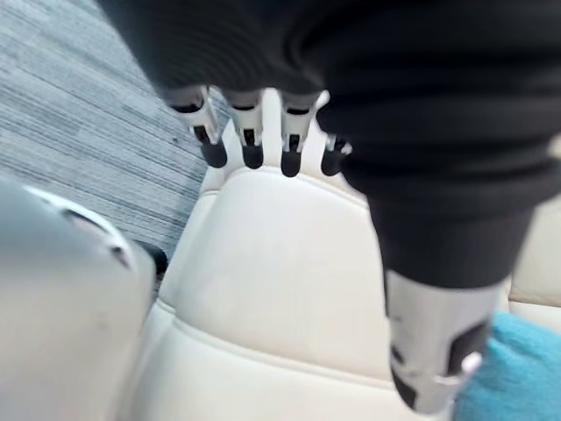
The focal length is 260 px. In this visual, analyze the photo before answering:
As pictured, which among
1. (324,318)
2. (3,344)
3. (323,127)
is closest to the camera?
(323,127)

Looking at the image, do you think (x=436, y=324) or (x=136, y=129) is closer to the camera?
(x=436, y=324)

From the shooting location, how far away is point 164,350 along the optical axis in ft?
0.823

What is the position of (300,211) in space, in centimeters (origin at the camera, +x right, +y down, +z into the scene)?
(1.4, -0.8, 27.4)

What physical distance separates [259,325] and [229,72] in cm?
21.6

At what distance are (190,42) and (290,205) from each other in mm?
212

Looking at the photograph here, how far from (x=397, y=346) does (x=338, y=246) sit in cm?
20.9

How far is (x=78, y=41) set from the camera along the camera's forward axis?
519mm

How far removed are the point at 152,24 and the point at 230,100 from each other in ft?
0.195

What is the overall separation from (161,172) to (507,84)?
2.008 feet

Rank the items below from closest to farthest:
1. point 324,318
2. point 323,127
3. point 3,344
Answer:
point 323,127 → point 3,344 → point 324,318

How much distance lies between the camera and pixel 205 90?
10.8 cm

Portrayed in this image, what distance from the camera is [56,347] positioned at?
138 millimetres

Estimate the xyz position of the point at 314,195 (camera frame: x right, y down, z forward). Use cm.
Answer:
(2.9, -2.6, 28.4)

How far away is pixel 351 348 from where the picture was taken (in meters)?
0.272

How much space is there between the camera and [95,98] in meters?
0.521

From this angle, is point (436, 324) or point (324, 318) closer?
point (436, 324)

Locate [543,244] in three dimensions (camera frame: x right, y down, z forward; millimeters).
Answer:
(514, 50, 527)

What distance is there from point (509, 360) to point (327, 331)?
0.214 metres

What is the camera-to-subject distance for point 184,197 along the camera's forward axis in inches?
22.99

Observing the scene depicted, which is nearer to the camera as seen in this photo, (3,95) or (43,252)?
(43,252)

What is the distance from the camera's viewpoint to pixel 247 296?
246 mm

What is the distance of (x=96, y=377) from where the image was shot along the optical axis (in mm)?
162
